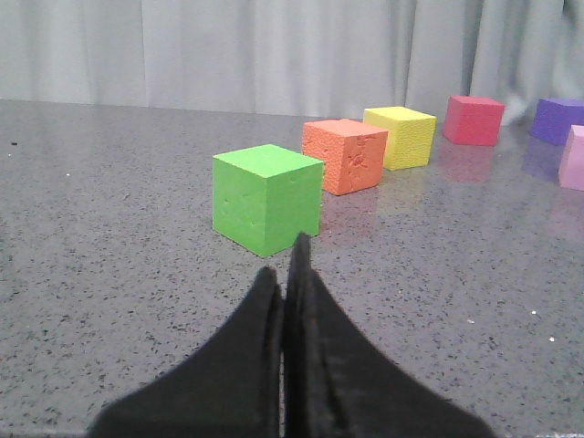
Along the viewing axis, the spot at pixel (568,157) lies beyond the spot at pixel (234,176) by 17.3 cm.
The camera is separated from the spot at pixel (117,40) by 71.4 cm.
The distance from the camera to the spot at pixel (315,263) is 31.5 cm.
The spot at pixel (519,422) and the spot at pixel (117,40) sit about 72.8 cm from each other.
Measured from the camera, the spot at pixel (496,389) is 21.7 cm away.
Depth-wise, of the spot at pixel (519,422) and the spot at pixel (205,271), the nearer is the spot at pixel (519,422).
